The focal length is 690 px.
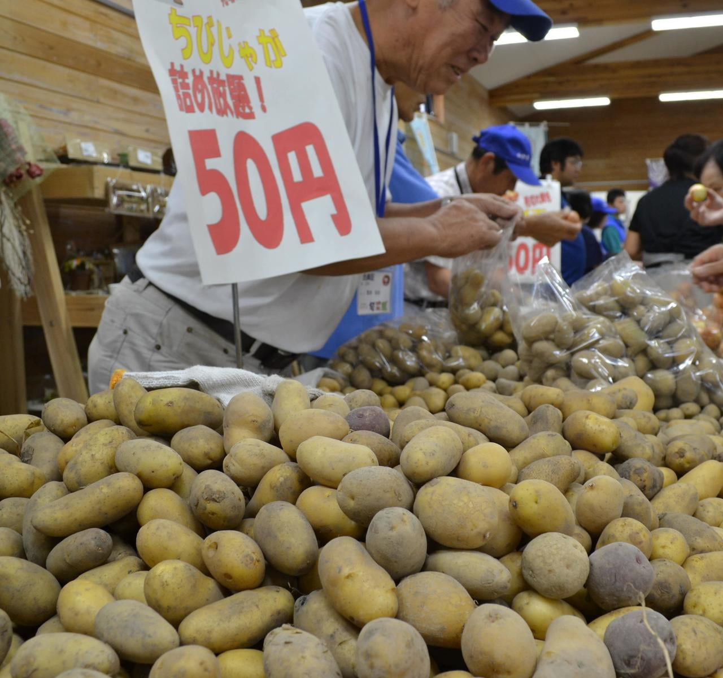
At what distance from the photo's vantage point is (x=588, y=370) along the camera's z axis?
1.37 m

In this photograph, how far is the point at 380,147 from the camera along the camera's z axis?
5.81ft

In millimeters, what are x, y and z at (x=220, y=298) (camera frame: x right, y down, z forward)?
(-319, -91, 1551)

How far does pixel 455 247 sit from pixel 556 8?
6516mm

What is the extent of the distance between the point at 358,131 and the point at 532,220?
756 millimetres

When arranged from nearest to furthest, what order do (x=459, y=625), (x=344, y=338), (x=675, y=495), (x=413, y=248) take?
(x=459, y=625)
(x=675, y=495)
(x=413, y=248)
(x=344, y=338)

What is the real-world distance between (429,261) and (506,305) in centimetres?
85

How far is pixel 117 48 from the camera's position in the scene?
10.3 ft

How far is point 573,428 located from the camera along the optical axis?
2.96 ft

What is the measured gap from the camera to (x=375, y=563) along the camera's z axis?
604mm

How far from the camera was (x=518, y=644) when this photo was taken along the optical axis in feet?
1.71

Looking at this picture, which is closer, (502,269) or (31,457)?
(31,457)

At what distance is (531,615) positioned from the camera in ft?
2.01

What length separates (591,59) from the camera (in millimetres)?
9758

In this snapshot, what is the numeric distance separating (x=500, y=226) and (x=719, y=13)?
6.70 metres

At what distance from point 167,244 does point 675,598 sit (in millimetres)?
1283

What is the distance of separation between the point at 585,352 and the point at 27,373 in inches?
95.3

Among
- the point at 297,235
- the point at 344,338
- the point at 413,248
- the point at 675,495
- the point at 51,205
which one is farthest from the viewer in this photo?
the point at 51,205

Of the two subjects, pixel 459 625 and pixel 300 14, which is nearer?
pixel 459 625

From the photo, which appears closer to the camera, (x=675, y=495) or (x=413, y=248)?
(x=675, y=495)

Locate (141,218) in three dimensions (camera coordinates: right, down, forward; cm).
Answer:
(-101, -56, 318)

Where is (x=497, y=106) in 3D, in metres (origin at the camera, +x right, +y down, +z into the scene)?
(1.98, -3.38, 10.02)

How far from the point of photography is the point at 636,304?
1.55 m
